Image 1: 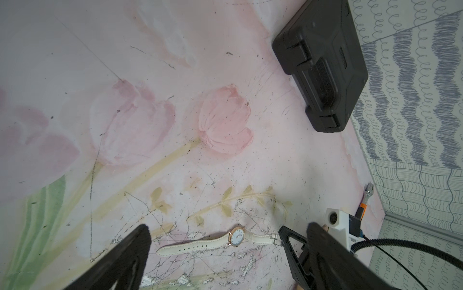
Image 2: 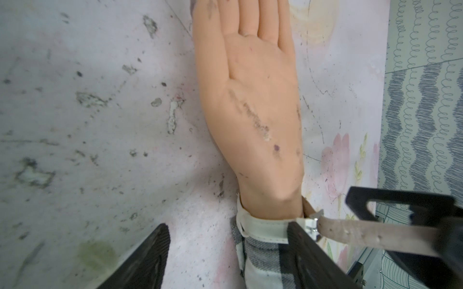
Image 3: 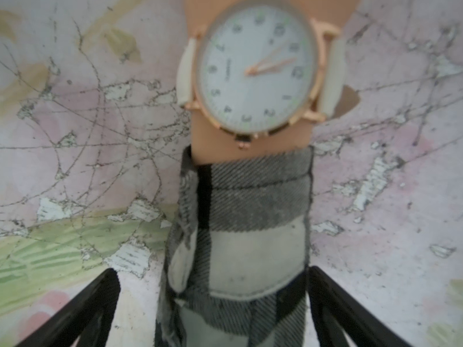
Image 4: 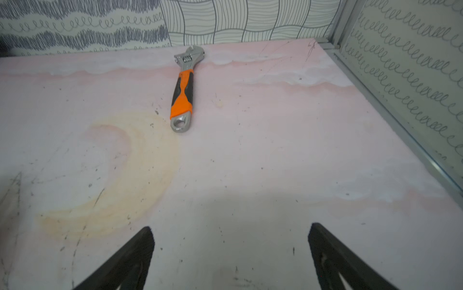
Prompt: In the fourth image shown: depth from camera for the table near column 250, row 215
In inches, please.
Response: 5.9 in

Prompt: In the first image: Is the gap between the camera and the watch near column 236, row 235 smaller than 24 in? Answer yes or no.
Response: yes

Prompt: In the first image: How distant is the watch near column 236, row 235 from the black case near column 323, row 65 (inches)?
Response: 13.3 in

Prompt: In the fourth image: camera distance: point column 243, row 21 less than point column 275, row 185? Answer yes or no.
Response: no

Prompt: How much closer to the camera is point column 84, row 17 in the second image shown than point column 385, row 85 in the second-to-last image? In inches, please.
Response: 1.2 in

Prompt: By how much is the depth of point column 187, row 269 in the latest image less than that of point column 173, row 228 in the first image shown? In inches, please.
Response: 4.2 in

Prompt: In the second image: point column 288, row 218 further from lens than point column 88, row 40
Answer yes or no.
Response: yes

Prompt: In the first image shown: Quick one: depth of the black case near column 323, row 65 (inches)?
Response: 12.1 in

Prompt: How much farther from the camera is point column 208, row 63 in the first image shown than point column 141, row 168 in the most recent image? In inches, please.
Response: 2.7 in

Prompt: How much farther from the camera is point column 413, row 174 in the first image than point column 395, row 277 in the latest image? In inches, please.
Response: 16.5 in

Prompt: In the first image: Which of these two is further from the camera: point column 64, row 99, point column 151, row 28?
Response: point column 151, row 28

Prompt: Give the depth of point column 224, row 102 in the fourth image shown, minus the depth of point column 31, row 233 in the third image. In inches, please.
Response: 5.5 in

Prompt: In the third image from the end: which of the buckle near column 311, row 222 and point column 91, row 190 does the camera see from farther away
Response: the buckle near column 311, row 222

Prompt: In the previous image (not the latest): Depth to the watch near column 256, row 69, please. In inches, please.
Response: 2.3 in

